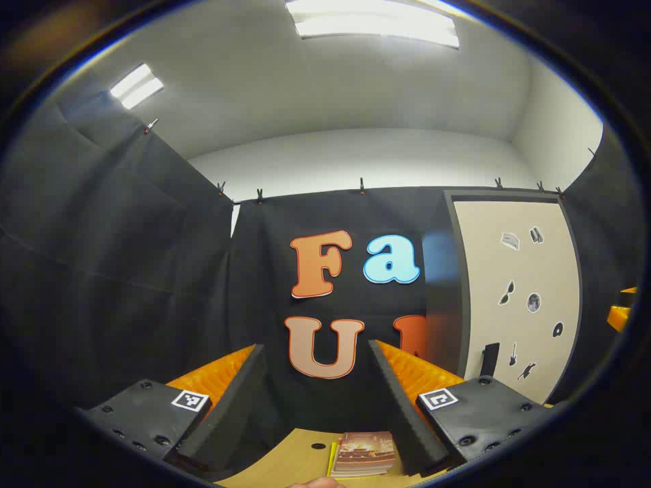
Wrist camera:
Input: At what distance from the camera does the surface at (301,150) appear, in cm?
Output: 202
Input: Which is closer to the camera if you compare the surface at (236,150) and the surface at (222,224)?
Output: surface at (222,224)
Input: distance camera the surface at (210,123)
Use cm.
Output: 175
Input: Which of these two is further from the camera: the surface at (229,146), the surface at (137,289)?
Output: surface at (229,146)
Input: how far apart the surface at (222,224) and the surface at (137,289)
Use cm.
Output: 59
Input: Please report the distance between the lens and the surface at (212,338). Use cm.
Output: 72
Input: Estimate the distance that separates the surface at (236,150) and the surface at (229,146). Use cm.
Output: 15
